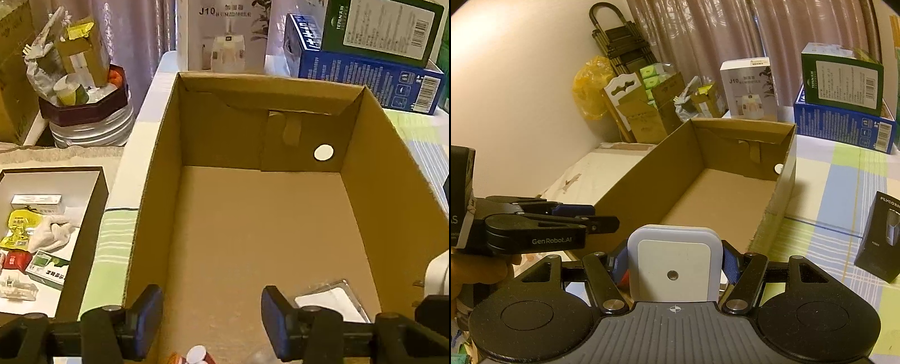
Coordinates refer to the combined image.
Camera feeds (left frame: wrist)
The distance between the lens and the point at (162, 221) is 0.299 metres.
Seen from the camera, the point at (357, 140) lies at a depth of 0.393 metres.
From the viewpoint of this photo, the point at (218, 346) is 0.273 metres away.
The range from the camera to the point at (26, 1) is 1.003 metres.
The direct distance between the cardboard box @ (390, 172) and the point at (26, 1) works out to 1.268 metres.
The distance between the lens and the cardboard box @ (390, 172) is 0.311 metres.
